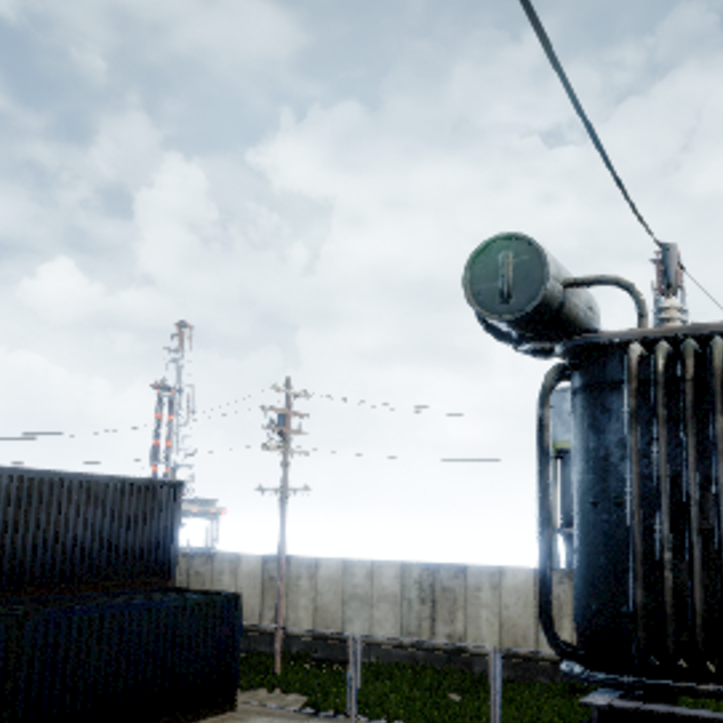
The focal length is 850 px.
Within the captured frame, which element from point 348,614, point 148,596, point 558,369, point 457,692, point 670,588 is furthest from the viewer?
point 348,614

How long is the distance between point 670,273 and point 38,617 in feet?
47.9

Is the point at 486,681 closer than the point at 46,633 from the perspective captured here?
No

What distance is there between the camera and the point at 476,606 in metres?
28.9

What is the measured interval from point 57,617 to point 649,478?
1450 cm

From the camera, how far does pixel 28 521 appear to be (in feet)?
66.7

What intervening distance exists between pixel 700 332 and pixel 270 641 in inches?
1131

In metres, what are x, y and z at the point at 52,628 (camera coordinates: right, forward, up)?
(-6.30, 17.60, -5.51)

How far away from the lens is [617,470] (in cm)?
700

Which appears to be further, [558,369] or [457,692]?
[457,692]

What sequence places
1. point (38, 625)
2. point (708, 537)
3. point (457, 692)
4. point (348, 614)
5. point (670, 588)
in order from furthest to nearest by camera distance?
point (348, 614) → point (457, 692) → point (38, 625) → point (708, 537) → point (670, 588)

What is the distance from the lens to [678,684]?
6406 millimetres

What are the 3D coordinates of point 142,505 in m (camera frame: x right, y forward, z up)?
(-5.97, 23.58, -4.02)

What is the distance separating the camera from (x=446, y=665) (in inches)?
1116

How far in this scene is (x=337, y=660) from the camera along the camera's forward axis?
3104 cm

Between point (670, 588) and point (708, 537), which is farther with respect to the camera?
point (708, 537)

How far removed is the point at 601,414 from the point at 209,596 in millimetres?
16778

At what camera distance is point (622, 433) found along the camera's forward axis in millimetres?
7031

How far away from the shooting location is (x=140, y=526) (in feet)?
76.9

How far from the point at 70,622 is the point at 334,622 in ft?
49.0

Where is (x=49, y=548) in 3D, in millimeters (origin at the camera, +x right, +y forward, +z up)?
(-7499, 20773, -4567)

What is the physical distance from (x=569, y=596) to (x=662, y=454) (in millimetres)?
22658

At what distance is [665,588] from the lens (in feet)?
20.1
